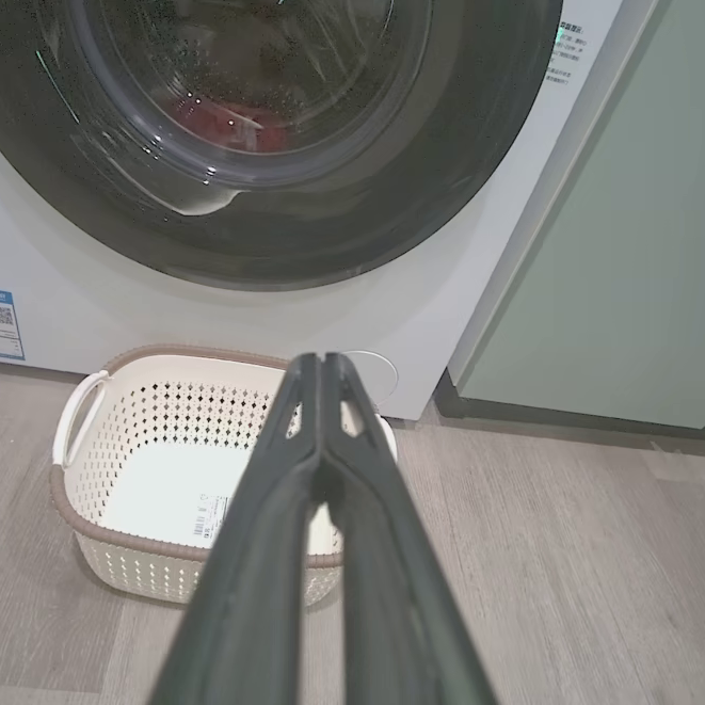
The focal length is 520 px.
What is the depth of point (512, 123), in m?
0.442
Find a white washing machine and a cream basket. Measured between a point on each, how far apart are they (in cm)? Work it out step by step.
White washing machine: at (231, 122), depth ≈ 50.8 cm
Cream basket: at (179, 399), depth ≈ 62.0 cm
Difference across the image ≈ 30.2 cm
Depth difference = 62.0 − 50.8 = 11.2 cm
Total distance = √(difference across the image² + depth difference²) = √(30.2² + 11.2²) = 32.2 cm
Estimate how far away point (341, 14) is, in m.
0.439
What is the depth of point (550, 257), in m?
0.582
